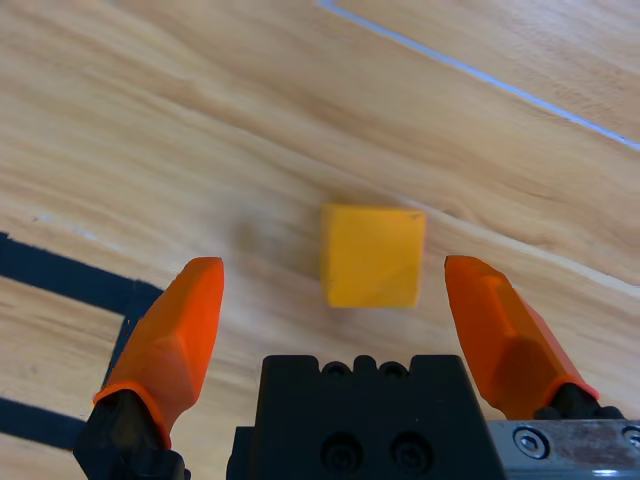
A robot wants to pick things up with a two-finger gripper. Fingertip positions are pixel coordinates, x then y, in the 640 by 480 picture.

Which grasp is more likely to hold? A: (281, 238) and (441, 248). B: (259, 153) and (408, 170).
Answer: A

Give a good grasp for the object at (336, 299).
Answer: [[299, 244], [424, 248]]

